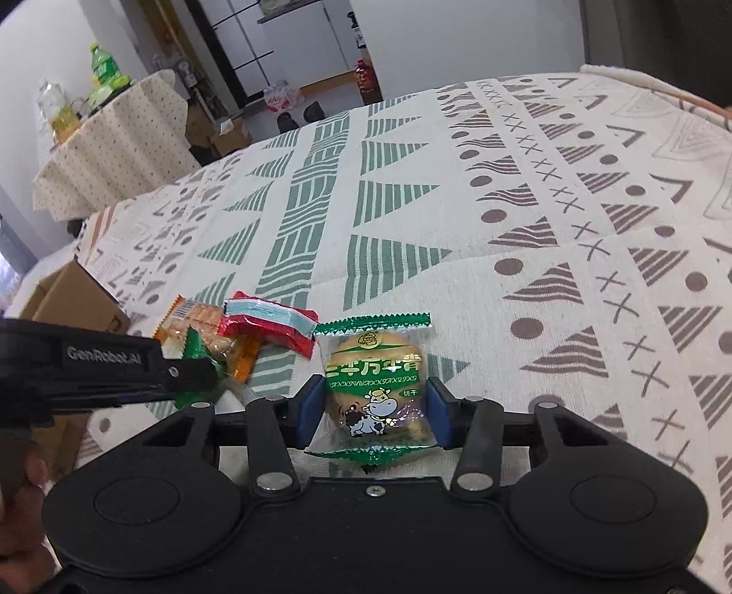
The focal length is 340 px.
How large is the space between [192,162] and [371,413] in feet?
3.23

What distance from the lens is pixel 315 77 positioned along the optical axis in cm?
221.3

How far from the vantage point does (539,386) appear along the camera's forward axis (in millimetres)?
147

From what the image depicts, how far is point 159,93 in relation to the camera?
694 mm

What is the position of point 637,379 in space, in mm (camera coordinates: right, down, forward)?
(128, 39, 128)

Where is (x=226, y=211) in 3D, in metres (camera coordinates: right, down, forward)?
(-0.182, -0.109, 0.379)

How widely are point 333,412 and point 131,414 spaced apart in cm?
20.2

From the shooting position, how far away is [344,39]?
6.384ft

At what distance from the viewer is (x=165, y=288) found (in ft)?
1.01

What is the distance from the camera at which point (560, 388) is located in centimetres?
14.3

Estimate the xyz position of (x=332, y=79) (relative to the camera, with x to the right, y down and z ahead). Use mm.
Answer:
(-330, -1689, 2205)

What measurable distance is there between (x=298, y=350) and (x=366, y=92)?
1795 millimetres

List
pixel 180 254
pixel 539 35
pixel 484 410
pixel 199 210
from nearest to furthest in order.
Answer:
pixel 484 410 < pixel 180 254 < pixel 199 210 < pixel 539 35

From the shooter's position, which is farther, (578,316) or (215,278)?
(215,278)

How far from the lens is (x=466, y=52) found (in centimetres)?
106.9

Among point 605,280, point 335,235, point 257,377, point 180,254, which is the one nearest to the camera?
point 605,280

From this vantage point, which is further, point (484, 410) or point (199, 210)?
point (199, 210)

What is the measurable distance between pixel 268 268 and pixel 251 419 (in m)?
0.21

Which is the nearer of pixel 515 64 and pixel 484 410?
pixel 484 410

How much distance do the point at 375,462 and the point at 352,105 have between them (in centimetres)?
208.1

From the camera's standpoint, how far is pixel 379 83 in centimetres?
121.5

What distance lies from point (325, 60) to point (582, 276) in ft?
8.78

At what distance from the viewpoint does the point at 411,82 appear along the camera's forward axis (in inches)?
47.48
